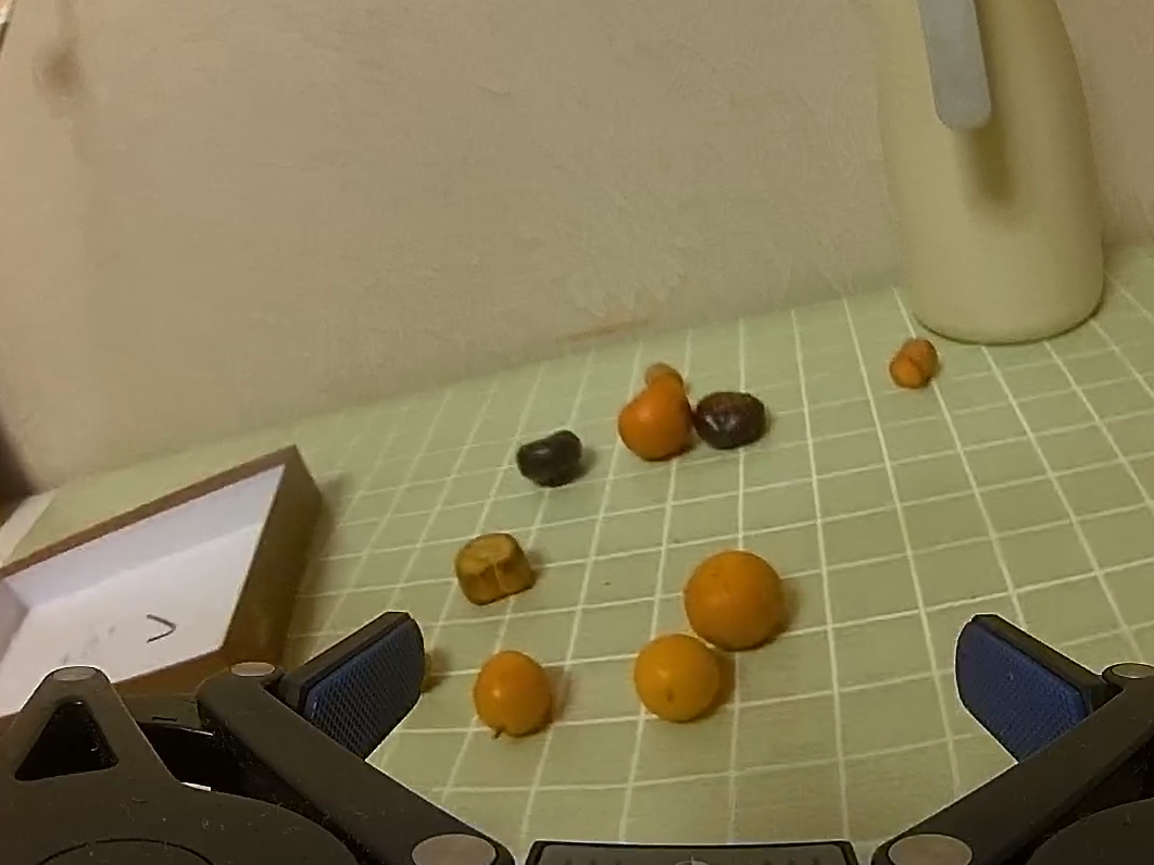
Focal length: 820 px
If the orange fruit at (x=732, y=598) tows the small orange at (x=515, y=697) behind it, which way is the pair heading in the image, left or right?
Right.
Which piece, left or right, would the orange fruit at (x=732, y=598) land in if the picture were sliced top to bottom at a point between the orange fruit at (x=732, y=598) and the small orange at (x=515, y=697)?
Right.
